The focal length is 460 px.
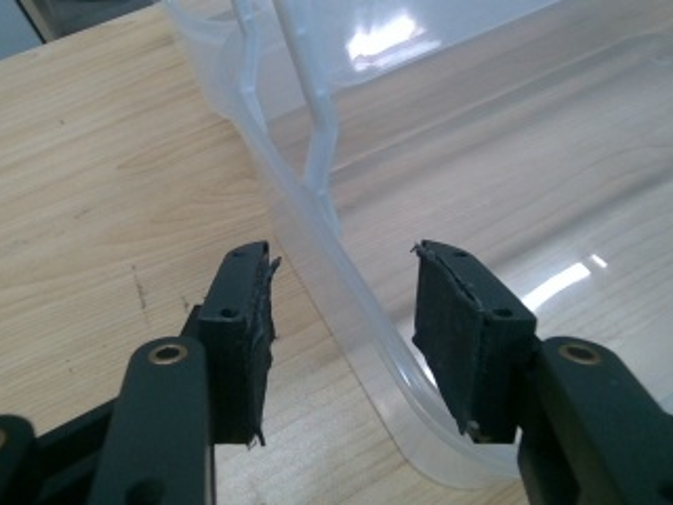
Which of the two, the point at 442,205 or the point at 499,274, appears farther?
the point at 442,205

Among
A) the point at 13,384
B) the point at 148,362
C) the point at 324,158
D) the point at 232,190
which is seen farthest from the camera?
the point at 232,190

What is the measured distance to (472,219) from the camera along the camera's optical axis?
0.253m

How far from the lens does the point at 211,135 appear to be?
0.297 metres

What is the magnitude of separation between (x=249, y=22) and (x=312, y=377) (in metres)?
0.150

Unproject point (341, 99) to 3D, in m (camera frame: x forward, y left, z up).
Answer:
(0.310, -0.003, 0.103)

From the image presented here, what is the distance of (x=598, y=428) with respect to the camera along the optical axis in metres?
0.059

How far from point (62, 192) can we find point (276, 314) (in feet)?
0.553

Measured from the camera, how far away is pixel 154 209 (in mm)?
266

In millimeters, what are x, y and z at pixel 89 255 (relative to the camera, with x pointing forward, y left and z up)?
(250, 142, -2)

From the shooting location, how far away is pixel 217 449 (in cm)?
19.4

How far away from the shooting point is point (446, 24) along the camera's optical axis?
350 millimetres

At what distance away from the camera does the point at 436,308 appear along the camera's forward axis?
99 mm

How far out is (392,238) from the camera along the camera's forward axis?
248 millimetres

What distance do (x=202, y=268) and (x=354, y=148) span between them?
0.389 ft

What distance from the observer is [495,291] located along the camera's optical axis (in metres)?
0.087

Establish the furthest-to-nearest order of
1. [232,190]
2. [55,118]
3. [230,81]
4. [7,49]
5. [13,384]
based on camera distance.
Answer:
1. [7,49]
2. [55,118]
3. [232,190]
4. [13,384]
5. [230,81]

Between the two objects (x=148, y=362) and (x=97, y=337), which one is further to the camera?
(x=97, y=337)

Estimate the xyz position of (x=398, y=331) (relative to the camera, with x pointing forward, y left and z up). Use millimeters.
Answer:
(220, -29, -37)

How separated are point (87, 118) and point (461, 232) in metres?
0.267

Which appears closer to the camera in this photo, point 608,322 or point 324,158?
point 324,158

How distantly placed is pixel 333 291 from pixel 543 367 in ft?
0.534

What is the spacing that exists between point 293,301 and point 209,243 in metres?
0.062
